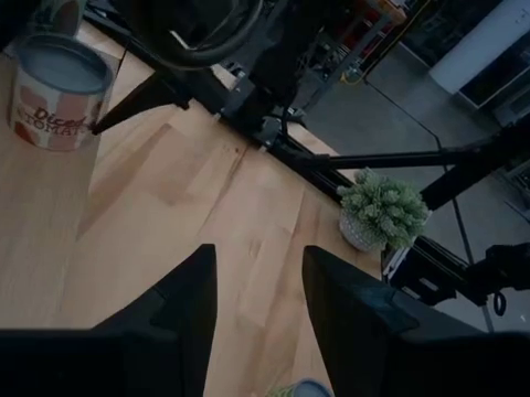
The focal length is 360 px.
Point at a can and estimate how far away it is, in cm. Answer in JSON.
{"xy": [56, 100], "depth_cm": 23.9}
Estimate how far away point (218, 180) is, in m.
0.584
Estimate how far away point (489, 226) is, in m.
3.774
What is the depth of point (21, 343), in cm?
3.4
